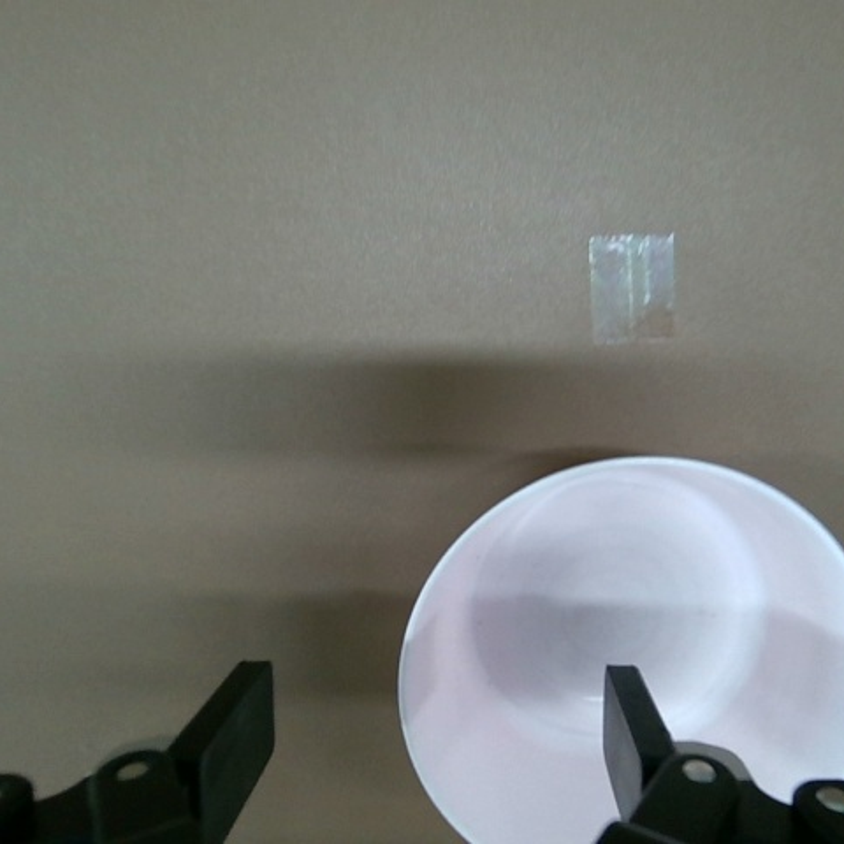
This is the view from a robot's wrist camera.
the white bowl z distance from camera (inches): 8.2
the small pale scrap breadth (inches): 0.9
